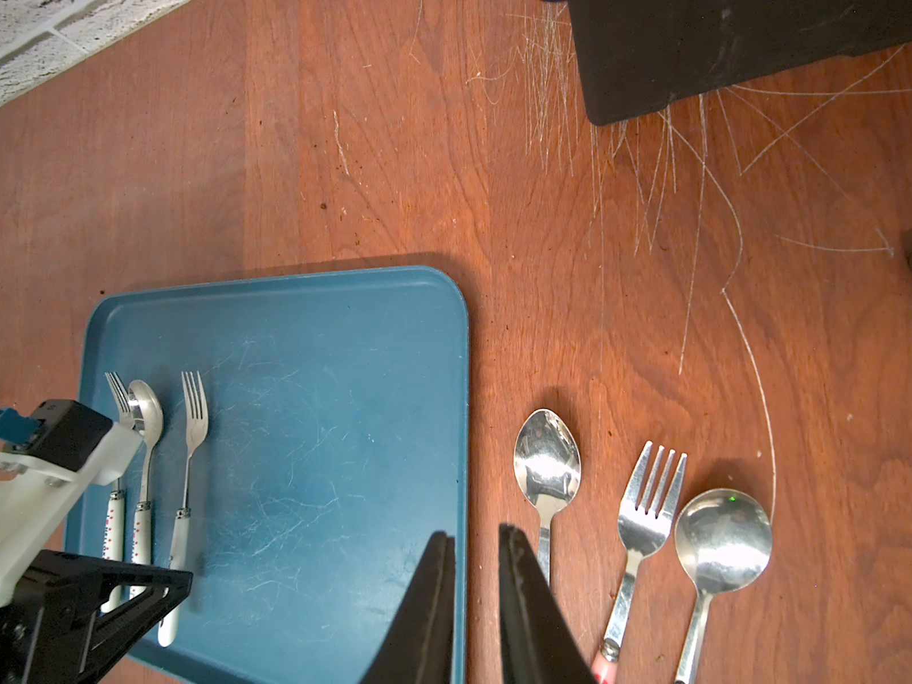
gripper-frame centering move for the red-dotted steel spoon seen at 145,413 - Left: 27 cm and down: 10 cm.
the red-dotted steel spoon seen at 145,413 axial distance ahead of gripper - 18 cm.
